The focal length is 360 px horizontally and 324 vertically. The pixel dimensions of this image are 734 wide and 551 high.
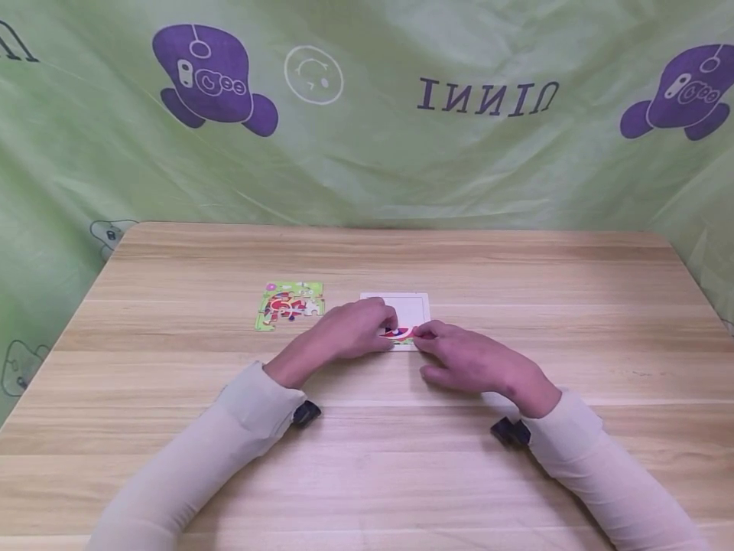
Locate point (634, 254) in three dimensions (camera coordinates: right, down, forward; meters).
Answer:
(0.495, -0.042, 0.619)

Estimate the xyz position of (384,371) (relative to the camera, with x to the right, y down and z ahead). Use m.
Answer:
(0.025, 0.149, 0.495)

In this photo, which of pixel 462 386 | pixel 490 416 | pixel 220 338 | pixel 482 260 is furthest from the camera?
pixel 482 260

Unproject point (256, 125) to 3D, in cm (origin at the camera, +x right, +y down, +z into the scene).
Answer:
(-14.5, -22.0, 48.6)

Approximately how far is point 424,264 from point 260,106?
0.36 meters

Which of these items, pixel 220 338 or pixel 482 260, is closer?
pixel 220 338

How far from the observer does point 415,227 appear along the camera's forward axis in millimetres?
672

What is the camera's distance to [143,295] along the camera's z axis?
1.945ft

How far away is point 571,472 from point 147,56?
0.67m

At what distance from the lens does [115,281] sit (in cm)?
61.1

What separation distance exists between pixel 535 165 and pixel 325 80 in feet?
1.12

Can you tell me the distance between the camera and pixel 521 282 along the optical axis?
584mm

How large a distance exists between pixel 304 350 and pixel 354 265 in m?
0.25

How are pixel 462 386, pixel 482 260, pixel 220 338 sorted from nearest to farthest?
pixel 462 386 → pixel 220 338 → pixel 482 260

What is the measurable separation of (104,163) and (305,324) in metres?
0.42

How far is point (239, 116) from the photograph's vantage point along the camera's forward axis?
475 mm

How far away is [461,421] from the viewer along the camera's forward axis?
0.45 m

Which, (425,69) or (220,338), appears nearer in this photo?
(425,69)

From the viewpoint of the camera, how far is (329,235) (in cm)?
66.5

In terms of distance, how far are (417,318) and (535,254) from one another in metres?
0.27

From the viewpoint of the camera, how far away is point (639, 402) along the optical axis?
0.45 m

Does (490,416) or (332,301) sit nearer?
(490,416)

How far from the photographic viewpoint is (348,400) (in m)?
0.47
